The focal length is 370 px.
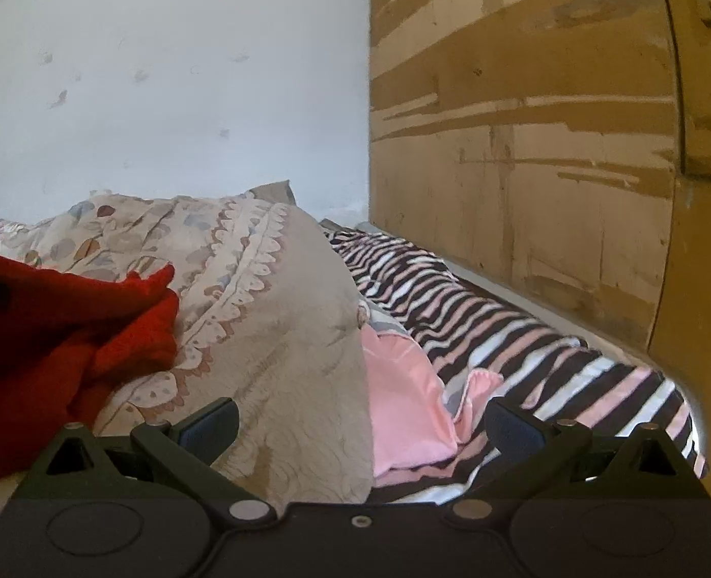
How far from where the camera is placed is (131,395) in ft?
0.663

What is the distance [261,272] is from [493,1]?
0.751 metres

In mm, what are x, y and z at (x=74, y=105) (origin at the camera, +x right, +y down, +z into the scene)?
(-1185, -790, 1136)

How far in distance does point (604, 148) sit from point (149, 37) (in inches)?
64.63

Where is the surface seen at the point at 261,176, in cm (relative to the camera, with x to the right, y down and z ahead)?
(-37.8, -45.7, 146.2)

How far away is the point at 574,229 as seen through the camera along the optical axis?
54.7 cm

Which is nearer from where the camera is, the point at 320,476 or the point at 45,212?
the point at 320,476

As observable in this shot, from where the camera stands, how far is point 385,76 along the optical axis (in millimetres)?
1257

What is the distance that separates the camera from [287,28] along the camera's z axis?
129.7 centimetres

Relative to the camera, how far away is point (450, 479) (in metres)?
0.202

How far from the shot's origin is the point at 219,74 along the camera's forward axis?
1290mm

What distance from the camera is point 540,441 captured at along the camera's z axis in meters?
0.085

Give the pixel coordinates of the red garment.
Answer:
[42,345]

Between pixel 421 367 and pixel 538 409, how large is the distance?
10.3cm

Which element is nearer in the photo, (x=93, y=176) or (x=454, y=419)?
(x=454, y=419)

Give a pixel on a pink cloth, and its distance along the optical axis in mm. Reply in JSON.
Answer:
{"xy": [403, 401], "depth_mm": 250}

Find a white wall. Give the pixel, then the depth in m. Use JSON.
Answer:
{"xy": [154, 85], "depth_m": 1.228}

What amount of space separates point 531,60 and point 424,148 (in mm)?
500

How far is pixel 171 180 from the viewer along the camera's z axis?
1.365 m

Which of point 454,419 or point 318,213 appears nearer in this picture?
point 454,419
